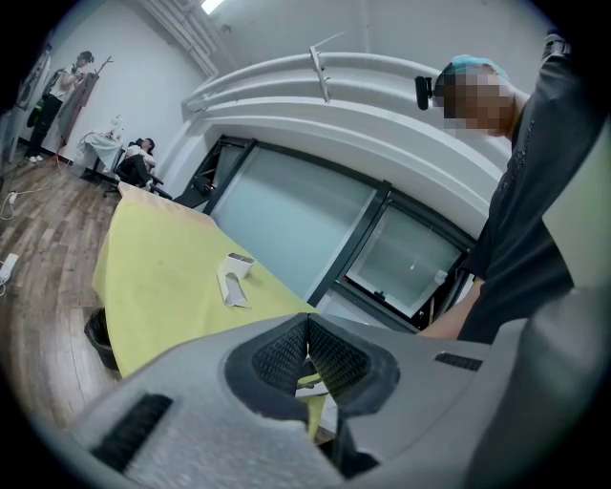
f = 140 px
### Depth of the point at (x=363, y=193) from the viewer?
around 45.8 in

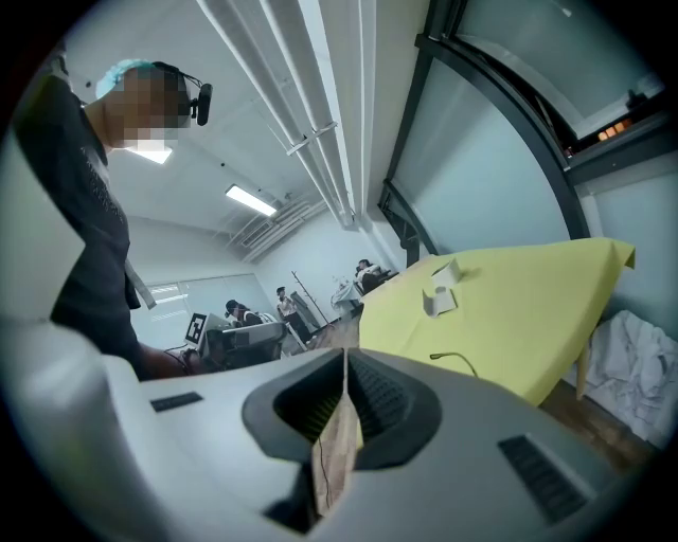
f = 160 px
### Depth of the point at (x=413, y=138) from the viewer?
around 41.2 in

